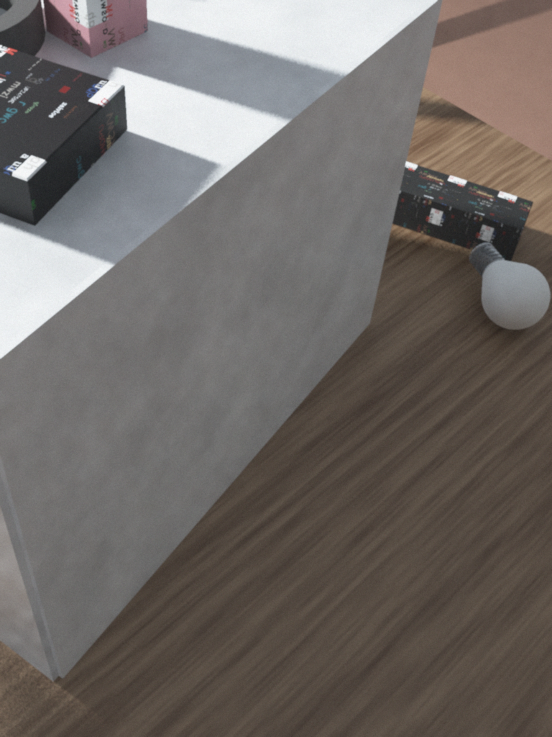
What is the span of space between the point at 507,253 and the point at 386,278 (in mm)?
123

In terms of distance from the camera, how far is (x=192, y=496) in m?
0.623

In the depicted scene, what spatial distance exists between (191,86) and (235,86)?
0.024m

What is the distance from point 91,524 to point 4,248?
0.582ft

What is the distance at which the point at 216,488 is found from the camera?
65.9cm

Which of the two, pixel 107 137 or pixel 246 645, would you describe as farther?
pixel 246 645

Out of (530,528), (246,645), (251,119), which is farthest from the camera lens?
(530,528)

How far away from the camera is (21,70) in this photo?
0.435m

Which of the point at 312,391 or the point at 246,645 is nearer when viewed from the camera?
the point at 246,645

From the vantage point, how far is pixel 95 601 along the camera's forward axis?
56.1 centimetres

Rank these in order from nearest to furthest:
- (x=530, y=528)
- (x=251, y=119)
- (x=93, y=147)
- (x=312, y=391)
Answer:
(x=93, y=147) → (x=251, y=119) → (x=530, y=528) → (x=312, y=391)

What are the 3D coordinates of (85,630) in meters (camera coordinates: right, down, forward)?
(-0.121, 0.166, 0.572)

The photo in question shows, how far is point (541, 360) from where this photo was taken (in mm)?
789

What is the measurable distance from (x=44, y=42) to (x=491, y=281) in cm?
43.9

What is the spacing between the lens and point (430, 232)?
2.889ft

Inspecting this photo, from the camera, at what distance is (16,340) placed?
359 mm

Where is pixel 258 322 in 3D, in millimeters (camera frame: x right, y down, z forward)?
(-11, -29, 570)

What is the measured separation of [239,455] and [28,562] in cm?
23.2

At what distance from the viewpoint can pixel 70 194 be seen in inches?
16.50

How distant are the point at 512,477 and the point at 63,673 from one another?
1.197ft

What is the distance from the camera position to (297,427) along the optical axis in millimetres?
722

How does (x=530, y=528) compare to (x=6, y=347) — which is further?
(x=530, y=528)

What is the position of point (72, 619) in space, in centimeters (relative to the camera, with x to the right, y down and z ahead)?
(-12.3, 15.2, 54.5)
